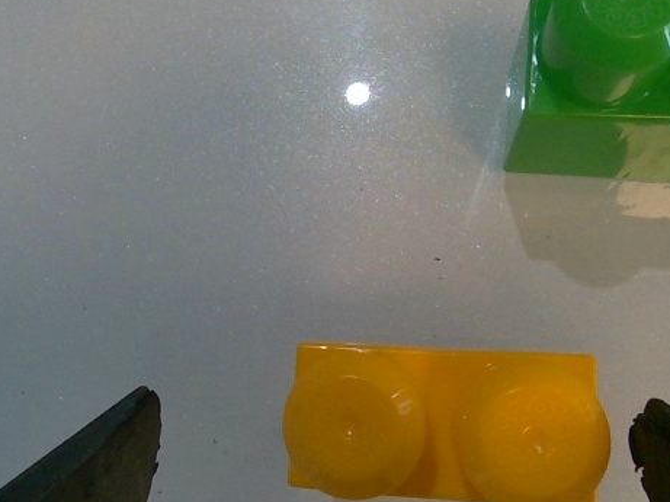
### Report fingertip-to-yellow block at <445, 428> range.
17 mm.

